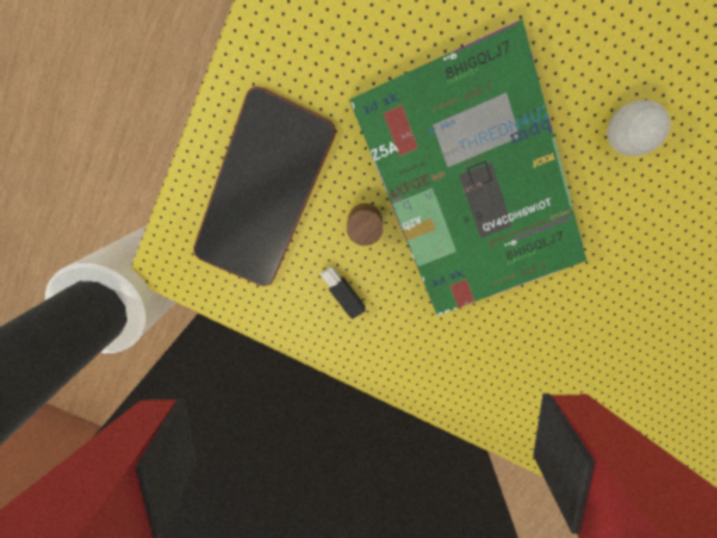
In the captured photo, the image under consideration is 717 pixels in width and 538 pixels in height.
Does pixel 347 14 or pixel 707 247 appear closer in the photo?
pixel 347 14

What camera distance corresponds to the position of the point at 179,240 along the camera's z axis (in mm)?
384

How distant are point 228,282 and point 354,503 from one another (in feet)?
1.86

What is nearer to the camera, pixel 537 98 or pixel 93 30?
pixel 537 98

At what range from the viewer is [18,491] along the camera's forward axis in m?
1.25

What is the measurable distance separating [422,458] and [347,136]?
0.84 m

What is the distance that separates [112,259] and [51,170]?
3.656 ft

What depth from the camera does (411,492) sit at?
871 millimetres

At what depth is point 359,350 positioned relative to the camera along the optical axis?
418 millimetres

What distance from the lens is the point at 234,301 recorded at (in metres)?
0.40

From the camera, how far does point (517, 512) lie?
1653mm

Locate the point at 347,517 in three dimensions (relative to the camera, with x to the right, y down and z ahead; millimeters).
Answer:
(-18, 427, 741)

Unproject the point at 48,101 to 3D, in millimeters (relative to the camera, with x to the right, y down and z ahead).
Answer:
(-847, -457, 1179)

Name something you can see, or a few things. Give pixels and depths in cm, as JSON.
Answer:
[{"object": "plug", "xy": [343, 293], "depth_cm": 38.3}, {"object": "cylinder", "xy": [364, 224], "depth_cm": 34.5}, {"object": "book", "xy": [474, 170], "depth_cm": 33.6}, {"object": "ball", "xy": [639, 128], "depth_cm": 30.8}, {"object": "phone", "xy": [262, 185], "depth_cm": 35.7}]

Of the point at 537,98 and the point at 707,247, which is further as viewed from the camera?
the point at 707,247

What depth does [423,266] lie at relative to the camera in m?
0.36

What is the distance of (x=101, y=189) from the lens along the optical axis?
1260mm

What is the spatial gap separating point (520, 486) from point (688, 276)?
4.914 feet
